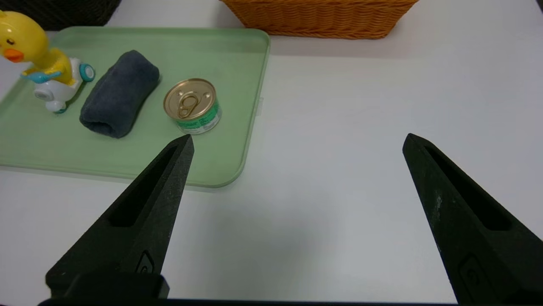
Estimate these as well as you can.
**Question:** To grasp the can, what opening width is needed? (in cm) Tell me briefly.
**Answer:** A gripper closing on the can needs an opening of about 6.2 cm.

